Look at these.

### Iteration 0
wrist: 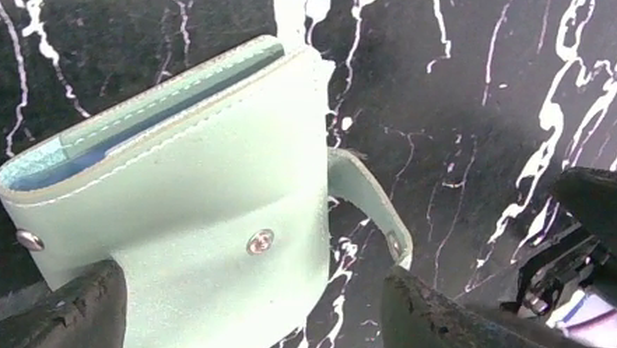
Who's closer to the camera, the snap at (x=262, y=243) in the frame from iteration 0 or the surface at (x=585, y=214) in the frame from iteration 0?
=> The snap at (x=262, y=243) in the frame from iteration 0

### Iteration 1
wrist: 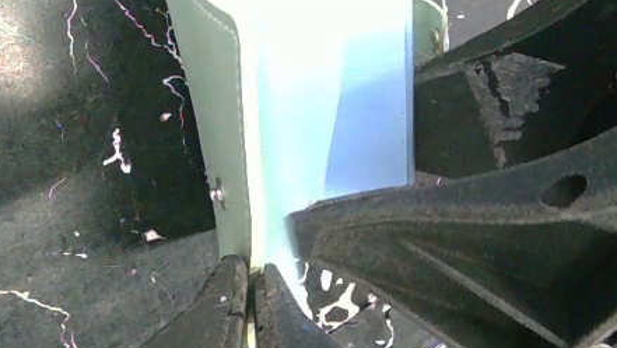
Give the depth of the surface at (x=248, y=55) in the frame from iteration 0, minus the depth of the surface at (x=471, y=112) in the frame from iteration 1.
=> -4.6 cm

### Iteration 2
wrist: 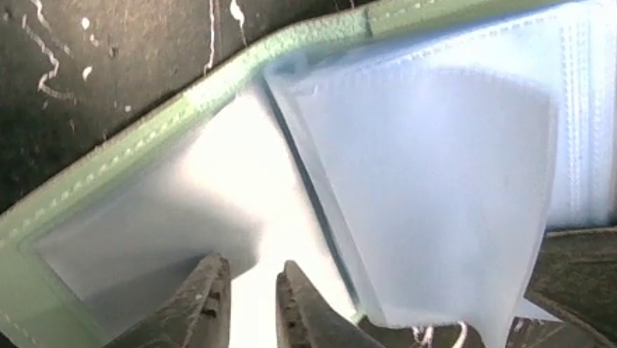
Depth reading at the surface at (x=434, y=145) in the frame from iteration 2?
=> 13.6 cm
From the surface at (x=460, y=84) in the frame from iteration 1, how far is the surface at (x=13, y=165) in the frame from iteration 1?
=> 13.3 cm
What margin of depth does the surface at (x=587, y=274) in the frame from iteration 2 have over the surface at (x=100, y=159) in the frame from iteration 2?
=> 3.2 cm
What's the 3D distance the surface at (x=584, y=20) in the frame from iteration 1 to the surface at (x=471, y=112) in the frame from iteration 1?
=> 4.0 cm
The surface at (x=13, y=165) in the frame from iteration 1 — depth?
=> 16.7 cm
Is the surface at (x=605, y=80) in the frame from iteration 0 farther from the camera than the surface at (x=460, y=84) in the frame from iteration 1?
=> Yes
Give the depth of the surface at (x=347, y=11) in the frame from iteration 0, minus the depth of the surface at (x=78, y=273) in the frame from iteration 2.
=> 3.5 cm
